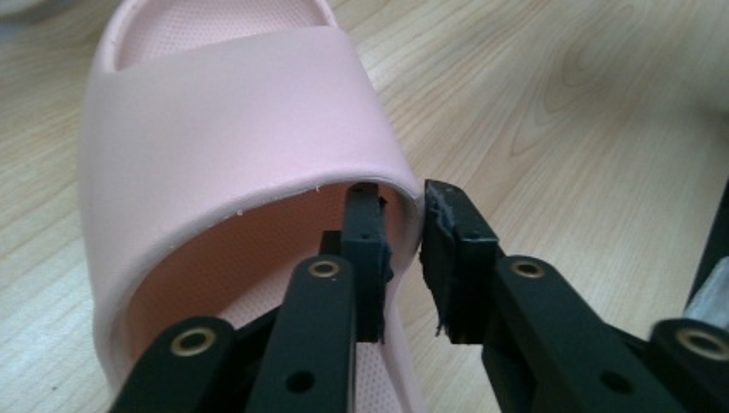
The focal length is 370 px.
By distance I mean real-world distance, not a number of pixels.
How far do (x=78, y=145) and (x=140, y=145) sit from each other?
0.085m

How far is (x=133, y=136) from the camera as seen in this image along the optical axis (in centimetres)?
8.9

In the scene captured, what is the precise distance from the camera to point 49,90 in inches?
5.90

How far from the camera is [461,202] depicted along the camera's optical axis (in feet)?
0.306

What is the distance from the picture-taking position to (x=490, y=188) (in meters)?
0.194

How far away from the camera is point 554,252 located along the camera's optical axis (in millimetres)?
192

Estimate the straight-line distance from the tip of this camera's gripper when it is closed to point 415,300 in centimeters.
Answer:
6.6

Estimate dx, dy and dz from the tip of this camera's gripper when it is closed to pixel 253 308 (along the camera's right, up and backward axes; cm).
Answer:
(-5.0, -3.5, -2.2)

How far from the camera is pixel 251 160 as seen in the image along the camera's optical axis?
7.8 cm

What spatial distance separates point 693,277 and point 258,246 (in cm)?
24.3

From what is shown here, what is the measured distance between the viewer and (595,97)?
0.243 metres

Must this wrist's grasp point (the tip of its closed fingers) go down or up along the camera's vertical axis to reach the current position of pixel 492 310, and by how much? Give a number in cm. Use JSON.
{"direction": "down", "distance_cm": 1.9}

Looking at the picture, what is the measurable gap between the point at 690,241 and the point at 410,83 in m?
0.195

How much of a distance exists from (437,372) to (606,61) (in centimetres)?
24.4

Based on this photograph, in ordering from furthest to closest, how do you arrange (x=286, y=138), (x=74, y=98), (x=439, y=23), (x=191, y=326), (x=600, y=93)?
(x=600, y=93) > (x=439, y=23) > (x=74, y=98) > (x=286, y=138) > (x=191, y=326)

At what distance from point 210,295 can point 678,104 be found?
329 mm

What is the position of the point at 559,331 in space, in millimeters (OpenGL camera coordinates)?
(30, -19, -57)

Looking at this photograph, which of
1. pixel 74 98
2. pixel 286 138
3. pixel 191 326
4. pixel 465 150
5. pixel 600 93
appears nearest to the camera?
pixel 191 326

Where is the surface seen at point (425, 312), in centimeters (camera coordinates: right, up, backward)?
(2.6, -4.6, -16.3)

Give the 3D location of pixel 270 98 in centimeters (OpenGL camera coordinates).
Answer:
(-2.2, 2.6, -8.8)

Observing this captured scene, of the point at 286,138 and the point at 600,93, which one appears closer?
the point at 286,138

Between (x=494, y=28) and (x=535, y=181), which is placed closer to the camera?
(x=535, y=181)

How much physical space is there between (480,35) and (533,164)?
0.089 metres

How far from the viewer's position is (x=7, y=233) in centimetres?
13.0

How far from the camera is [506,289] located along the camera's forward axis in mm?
68

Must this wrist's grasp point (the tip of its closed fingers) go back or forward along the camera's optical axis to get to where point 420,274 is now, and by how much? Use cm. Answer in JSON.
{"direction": "forward", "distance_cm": 5.6}
